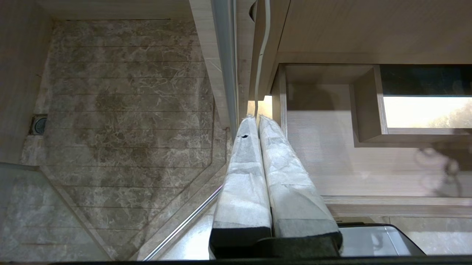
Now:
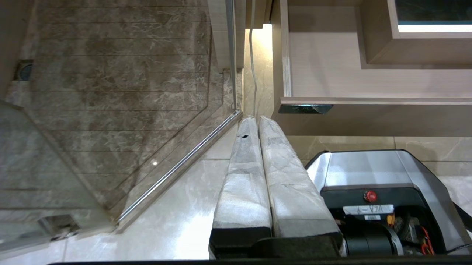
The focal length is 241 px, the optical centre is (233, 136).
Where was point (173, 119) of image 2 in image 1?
[179, 176]
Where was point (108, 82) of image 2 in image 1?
[118, 138]
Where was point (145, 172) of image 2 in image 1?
[154, 227]
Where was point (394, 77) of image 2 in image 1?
[383, 155]
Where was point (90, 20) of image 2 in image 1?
[100, 75]
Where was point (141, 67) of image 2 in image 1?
[148, 123]
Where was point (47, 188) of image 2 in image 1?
[62, 244]
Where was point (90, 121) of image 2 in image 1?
[102, 177]
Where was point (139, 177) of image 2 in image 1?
[148, 232]
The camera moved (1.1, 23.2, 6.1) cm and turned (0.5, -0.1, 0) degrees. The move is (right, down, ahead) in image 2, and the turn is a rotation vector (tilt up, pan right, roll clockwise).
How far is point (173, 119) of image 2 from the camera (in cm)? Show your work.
Same point in image 1: (179, 176)
Lens distortion: small
Without the rotation = (179, 176) rotated by (-0.5, 0.1, 0) degrees = (179, 178)
Shift in y = 178 - 119 = 59 px
Pixels from centre = 178 - 136 = 42 px
Depth = (focal length × move down - pixels from centre × move ahead) / shift = (241 × 23.2 - 42 × 6.1) / 59 = (5591.2 - 256.2) / 59 = 5335 / 59 = 90.4 cm
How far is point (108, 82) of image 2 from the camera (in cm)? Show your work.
Same point in image 1: (118, 138)
Lens distortion: small
Without the rotation = (118, 138) rotated by (-0.5, 0.1, 0) degrees = (119, 140)
Shift in y = 140 - 82 = 58 px
Pixels from centre = 140 - 136 = 4 px
Depth = (focal length × move down - pixels from centre × move ahead) / shift = (241 × 23.2 - 4 × 6.1) / 58 = (5591.2 - 24.4) / 58 = 5566.8 / 58 = 96.0 cm
